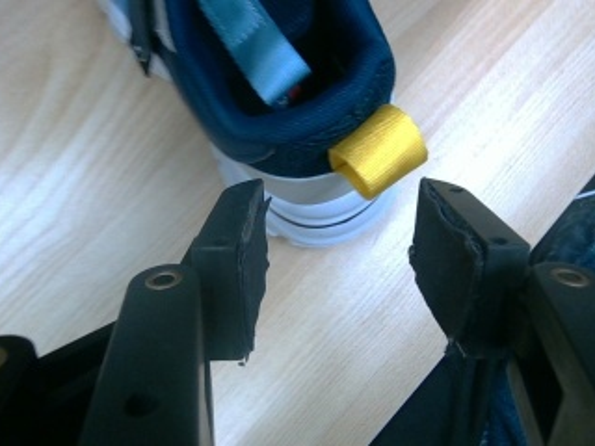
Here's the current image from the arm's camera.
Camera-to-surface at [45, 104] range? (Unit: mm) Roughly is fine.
205 millimetres
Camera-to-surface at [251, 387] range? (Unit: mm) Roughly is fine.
204 millimetres
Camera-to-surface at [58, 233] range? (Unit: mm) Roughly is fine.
203 millimetres
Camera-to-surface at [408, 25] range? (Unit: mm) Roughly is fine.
215 millimetres
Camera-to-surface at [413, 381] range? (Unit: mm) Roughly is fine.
208 millimetres
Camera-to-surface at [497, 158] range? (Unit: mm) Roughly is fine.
215 millimetres
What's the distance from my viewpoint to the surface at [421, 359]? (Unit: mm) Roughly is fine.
209 millimetres
